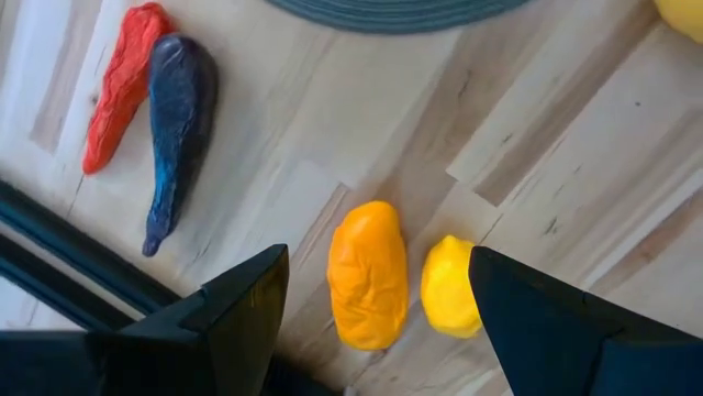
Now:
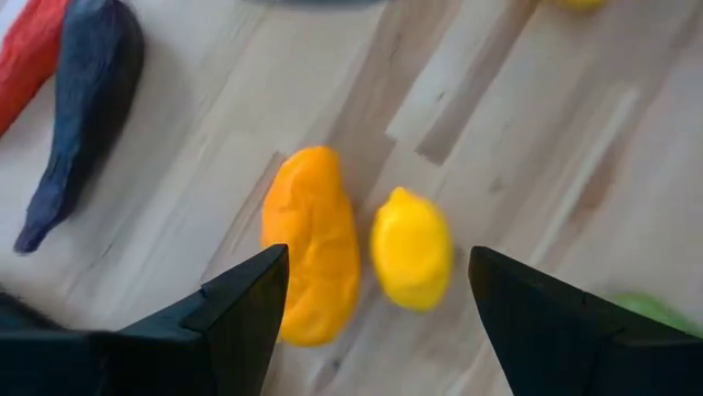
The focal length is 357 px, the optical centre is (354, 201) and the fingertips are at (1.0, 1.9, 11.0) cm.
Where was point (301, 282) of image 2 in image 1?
[360, 314]
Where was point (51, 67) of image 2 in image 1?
[141, 99]
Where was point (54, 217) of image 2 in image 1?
[165, 233]
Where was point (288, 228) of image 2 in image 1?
[349, 280]
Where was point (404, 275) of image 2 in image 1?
[447, 319]
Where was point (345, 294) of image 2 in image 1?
[395, 325]
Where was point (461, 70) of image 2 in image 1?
[535, 111]
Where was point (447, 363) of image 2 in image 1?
[477, 361]
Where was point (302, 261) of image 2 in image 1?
[361, 302]
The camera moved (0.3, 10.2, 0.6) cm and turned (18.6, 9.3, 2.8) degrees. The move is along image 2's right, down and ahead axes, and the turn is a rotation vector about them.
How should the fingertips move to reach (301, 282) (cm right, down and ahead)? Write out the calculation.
Match in image 1: (360, 314)
Lens distortion: small
Without the rotation = (360, 314) rotated by (-18.6, -9.3, -2.8) degrees = (307, 465)
Shift in y = 465 - 282 = 183 px
Pixels from centre = 465 - 201 = 264 px
Depth = (focal length * move down - pixels from centre * move ahead) / shift = (357 * 10.2 - 264 * 0.6) / 183 = (3641.4 - 158.4) / 183 = 3483 / 183 = 19.0 cm
Right of the camera = (x - centre x) * depth / focal length = (301 - 354) * 19.0 / 357 = -2.8 cm
Down from the camera = (y - centre y) * depth / focal length = (282 - 201) * 19.0 / 357 = 4.3 cm
From the fingertips = (right, down, depth) - fingertips = (-2.8, 4.3, 19.0) - (1.0, 1.9, 11.0) = (-3.8, 2.4, 8.0) cm
Is that point where the fingertips would close? no
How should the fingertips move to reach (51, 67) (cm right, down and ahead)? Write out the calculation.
Match in image 1: (141, 99)
Lens distortion: small
Without the rotation = (141, 99) rotated by (-18.6, -9.3, -2.8) degrees = (61, 226)
Shift in y = 226 - 67 = 159 px
Pixels from centre = 226 - 201 = 25 px
Depth = (focal length * move down - pixels from centre * move ahead) / shift = (357 * 10.2 - 25 * 0.6) / 159 = (3641.4 - 15) / 159 = 3626.4 / 159 = 22.8 cm
Right of the camera ~ -19.6 cm
Down from the camera ~ -8.6 cm
From the fingertips = (right, down, depth) - fingertips = (-19.6, -8.6, 22.8) - (1.0, 1.9, 11.0) = (-20.6, -10.5, 11.8) cm
Is that point where the fingertips would close? no
